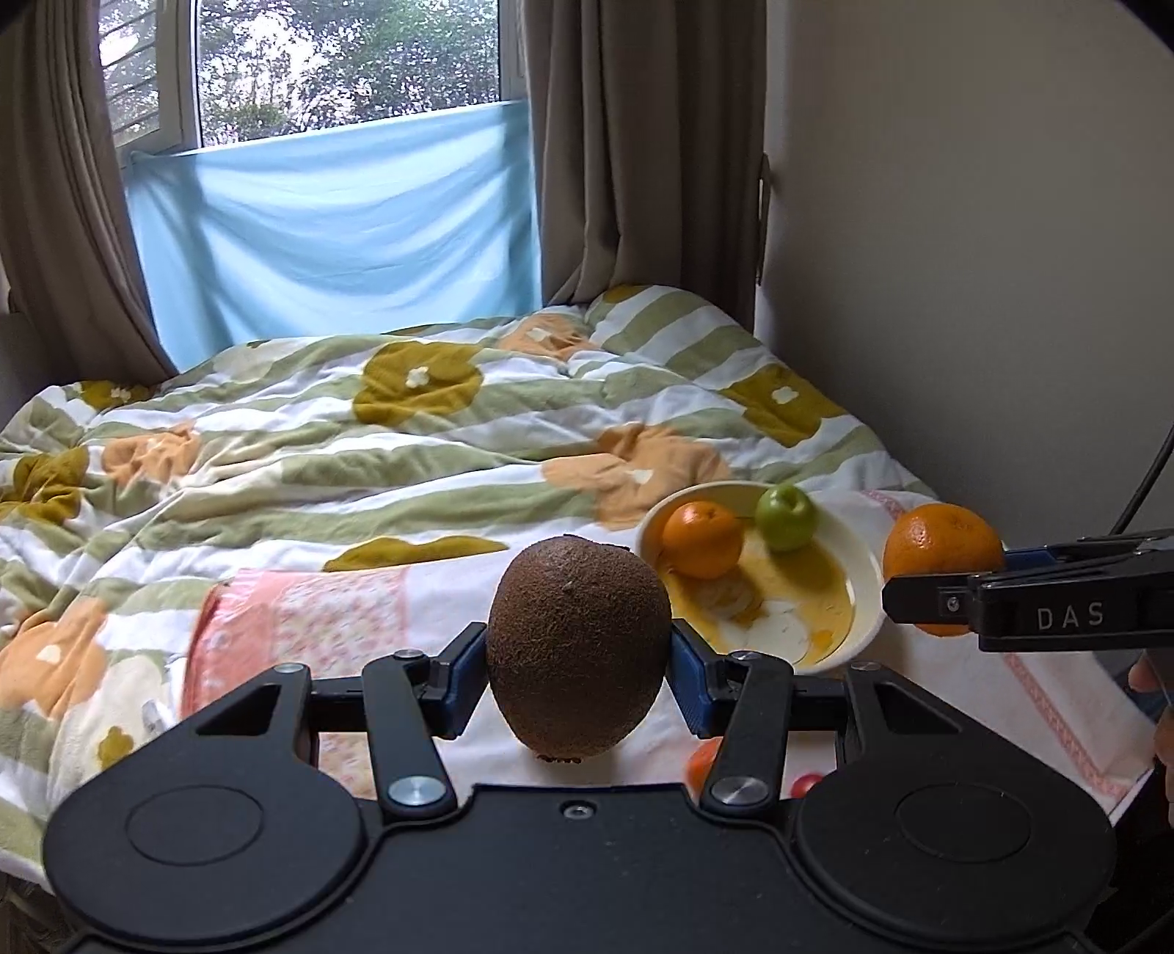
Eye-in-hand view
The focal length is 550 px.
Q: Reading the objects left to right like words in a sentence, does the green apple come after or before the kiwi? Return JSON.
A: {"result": "after"}
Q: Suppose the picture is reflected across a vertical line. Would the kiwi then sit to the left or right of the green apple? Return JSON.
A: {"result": "right"}
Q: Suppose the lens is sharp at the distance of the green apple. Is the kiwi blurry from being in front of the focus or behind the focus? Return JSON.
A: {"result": "in front of the focus"}
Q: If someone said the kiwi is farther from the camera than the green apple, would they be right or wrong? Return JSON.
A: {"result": "wrong"}
